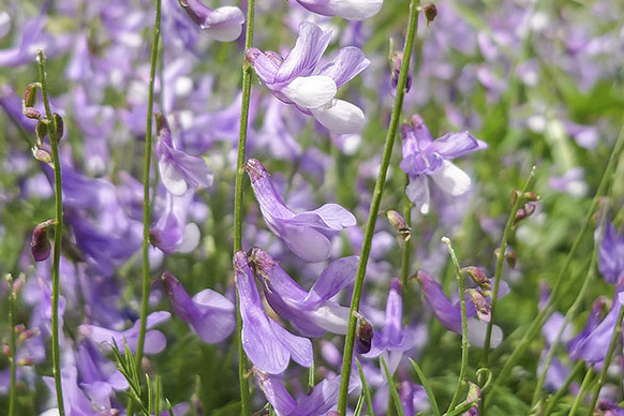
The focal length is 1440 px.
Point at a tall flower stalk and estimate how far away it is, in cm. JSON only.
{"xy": [147, 254], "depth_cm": 19.8}
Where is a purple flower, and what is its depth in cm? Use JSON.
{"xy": [264, 329], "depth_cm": 18.9}
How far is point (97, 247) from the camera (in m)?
0.233
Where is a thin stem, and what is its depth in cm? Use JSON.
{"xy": [403, 78], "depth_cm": 18.2}
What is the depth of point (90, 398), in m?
0.216
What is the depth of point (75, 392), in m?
0.214
